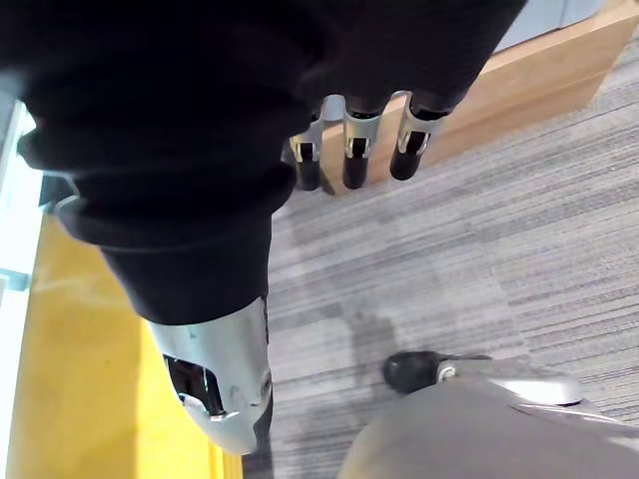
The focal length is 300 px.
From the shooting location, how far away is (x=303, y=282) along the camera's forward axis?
678 millimetres

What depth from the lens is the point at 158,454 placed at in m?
0.437

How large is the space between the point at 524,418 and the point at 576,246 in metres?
0.534

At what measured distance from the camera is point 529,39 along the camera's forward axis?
1.548 ft

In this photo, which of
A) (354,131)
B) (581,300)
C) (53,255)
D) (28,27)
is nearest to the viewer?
(28,27)

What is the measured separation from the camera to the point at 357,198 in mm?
694

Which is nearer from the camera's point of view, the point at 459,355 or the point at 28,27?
the point at 28,27

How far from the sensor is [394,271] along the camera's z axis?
2.017ft

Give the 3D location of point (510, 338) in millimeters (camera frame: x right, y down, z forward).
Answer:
(338, 154, 517)

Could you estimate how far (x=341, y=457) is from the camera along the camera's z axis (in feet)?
1.800

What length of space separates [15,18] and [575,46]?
69.8 cm

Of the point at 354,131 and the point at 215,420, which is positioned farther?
the point at 354,131

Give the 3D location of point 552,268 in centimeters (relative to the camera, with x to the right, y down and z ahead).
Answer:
(41.6, 3.6, 52.6)

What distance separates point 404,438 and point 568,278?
21.55 inches

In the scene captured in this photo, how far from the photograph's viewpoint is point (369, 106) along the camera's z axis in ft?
0.348

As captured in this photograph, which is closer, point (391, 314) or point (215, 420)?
point (215, 420)

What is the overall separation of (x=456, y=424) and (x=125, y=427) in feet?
1.726

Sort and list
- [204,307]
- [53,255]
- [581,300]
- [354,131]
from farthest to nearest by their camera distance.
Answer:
1. [53,255]
2. [581,300]
3. [354,131]
4. [204,307]

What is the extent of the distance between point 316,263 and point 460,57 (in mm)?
624

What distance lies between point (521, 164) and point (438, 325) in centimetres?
35.4

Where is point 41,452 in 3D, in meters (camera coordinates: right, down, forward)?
(-0.460, 0.349, 0.505)

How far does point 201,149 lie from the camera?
0.150 ft

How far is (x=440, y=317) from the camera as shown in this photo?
22.13 inches
